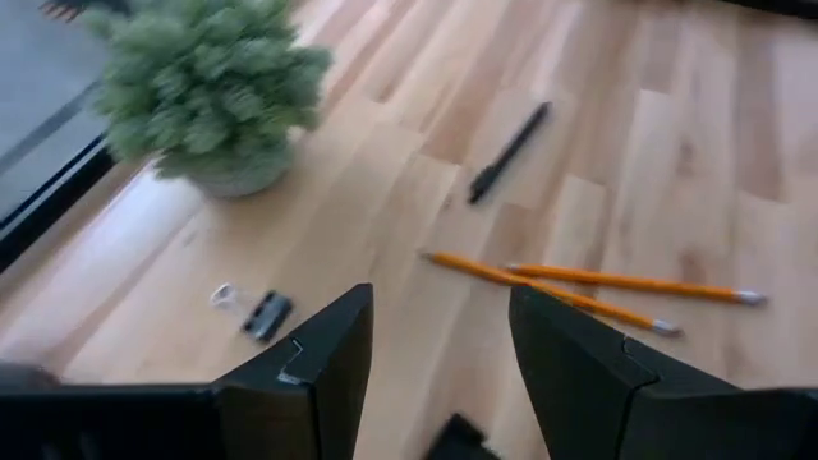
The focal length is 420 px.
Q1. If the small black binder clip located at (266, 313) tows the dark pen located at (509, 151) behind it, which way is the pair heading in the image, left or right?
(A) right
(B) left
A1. B

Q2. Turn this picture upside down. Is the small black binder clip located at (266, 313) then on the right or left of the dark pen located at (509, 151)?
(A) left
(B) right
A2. B

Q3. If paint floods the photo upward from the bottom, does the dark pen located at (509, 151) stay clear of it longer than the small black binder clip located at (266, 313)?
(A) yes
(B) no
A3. A

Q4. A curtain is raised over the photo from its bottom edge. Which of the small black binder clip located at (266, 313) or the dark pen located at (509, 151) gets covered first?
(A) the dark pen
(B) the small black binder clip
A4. B

